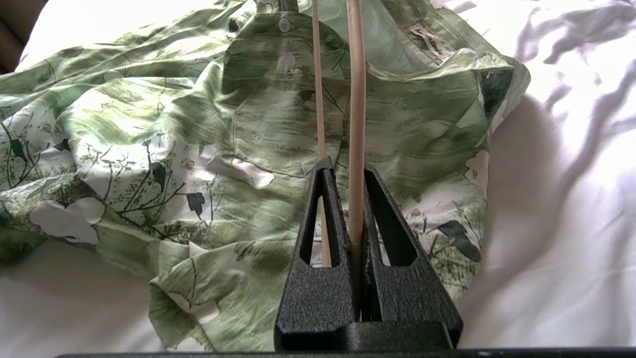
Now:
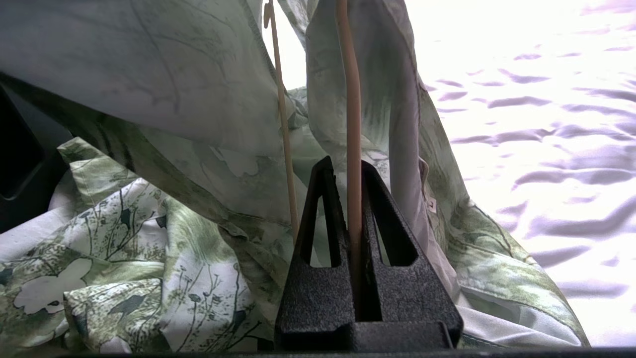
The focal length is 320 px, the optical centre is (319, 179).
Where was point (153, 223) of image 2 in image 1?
[51, 150]
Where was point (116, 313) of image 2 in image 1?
[35, 195]
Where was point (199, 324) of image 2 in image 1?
[118, 173]
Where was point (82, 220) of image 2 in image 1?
out of view
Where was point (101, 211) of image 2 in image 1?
out of view
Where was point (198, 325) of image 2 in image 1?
[117, 174]
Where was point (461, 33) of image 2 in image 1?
out of view
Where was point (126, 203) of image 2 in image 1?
[13, 133]
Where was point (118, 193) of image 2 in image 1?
[0, 125]
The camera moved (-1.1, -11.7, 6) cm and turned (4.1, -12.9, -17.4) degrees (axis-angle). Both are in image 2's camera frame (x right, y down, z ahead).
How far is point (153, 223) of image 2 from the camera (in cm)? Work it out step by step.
In image 1: (51, 150)
Lens distortion: small
With the camera's turn undone = (51, 150) rotated by (-4.1, 12.9, 17.4) degrees = (171, 118)
Parallax in y = 118 − 223 = -105 px
Pixels from centre = 118 − 179 = -61 px
Depth = (focal length × move down − pixels from centre × move ahead) / parallax = (320 × (-11.7) − (-61) × 6) / (-105) = (-3744 − (-366)) / (-105) = -3378 / (-105) = 32.2 cm
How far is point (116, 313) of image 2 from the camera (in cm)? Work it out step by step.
In image 1: (35, 195)
Lens distortion: small
With the camera's turn undone = (35, 195) rotated by (-4.1, 12.9, 17.4) degrees = (147, 150)
Parallax in y = 150 − 313 = -163 px
Pixels from centre = 150 − 179 = -29 px
Depth = (focal length × move down − pixels from centre × move ahead) / parallax = (320 × (-11.7) − (-29) × 6) / (-163) = (-3744 − (-174)) / (-163) = -3570 / (-163) = 21.9 cm
